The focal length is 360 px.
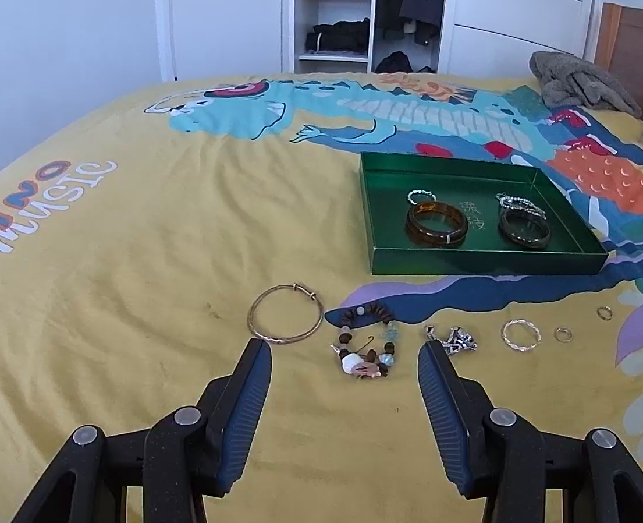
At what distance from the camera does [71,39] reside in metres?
1.30

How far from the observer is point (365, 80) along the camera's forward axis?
1018mm

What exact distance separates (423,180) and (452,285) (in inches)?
8.49

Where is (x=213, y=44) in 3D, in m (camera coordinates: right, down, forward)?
(-0.759, -1.465, 2.047)

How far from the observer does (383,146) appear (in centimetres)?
59.4

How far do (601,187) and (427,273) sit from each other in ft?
1.39

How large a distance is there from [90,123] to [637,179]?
51.85 inches

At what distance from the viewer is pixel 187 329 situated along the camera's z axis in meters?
0.30

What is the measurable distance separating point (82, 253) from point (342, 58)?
161.0 cm

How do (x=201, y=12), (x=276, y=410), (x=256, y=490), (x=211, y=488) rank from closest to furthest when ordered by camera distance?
(x=211, y=488)
(x=256, y=490)
(x=276, y=410)
(x=201, y=12)

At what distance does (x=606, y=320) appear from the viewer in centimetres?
29.8

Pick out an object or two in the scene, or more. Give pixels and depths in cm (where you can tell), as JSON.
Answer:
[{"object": "green tray", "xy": [482, 261], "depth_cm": 34.5}, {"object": "beaded bracelet", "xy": [366, 352]}, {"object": "thin gold bangle", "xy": [286, 314]}, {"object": "amber bangle", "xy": [437, 223]}, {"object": "twisted silver ring", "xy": [521, 334]}, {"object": "grey cloth", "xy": [581, 89], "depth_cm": 70.2}]

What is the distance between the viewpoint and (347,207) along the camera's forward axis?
450 millimetres

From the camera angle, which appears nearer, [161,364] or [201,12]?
[161,364]

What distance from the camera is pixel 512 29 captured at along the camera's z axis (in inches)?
48.08

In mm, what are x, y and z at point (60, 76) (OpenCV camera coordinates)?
(-1404, -958, 1333)

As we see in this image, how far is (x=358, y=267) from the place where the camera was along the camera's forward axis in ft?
1.21

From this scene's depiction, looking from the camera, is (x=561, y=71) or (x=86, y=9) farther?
(x=86, y=9)
